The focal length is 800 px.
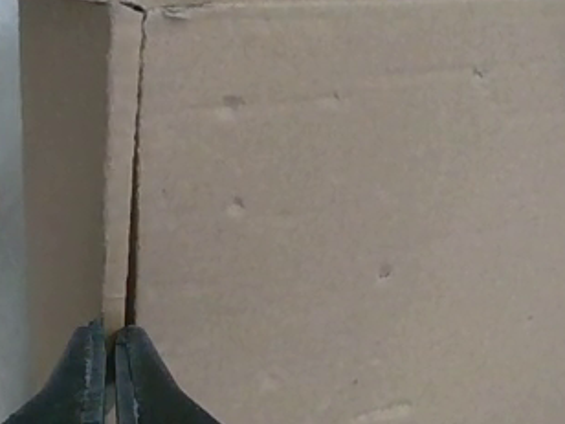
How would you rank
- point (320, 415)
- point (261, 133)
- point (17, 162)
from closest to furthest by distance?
point (261, 133) → point (320, 415) → point (17, 162)

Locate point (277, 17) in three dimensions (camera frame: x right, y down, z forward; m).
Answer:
(-0.001, -0.034, 0.139)

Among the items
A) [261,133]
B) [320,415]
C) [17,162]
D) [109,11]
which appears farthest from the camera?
[17,162]

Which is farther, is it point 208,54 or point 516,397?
point 516,397

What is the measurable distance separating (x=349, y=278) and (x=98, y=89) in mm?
69

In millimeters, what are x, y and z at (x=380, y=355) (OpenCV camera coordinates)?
(20, 31, 183)

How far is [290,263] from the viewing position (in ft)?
0.52

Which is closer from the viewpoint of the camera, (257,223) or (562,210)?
(257,223)

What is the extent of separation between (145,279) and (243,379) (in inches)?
1.34

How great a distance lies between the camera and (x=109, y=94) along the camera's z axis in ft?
0.41

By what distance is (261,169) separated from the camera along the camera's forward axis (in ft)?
0.48

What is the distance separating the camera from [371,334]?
17.9cm

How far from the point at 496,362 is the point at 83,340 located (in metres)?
0.11

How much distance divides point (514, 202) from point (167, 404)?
113 millimetres

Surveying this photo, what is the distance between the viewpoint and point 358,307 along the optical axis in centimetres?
17.4

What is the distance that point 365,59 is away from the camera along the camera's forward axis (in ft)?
0.50

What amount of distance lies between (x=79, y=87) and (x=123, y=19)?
0.02 metres

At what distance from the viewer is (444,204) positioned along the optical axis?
0.18m

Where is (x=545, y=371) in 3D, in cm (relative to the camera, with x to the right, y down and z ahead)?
(6.5, 4.0, 21.9)

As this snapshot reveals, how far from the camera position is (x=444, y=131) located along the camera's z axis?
17.1 cm

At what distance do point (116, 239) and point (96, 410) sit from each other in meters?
0.04

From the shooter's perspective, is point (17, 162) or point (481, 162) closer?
point (481, 162)

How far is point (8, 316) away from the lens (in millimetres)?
238
